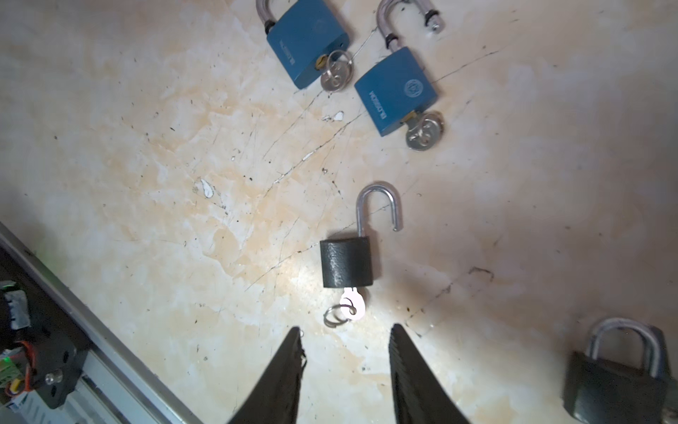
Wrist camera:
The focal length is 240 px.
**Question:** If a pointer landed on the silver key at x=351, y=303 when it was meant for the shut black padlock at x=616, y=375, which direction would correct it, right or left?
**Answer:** right

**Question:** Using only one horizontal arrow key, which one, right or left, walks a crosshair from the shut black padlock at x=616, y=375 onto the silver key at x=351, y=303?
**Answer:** left

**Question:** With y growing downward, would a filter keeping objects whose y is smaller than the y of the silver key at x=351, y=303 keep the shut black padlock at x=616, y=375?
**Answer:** no

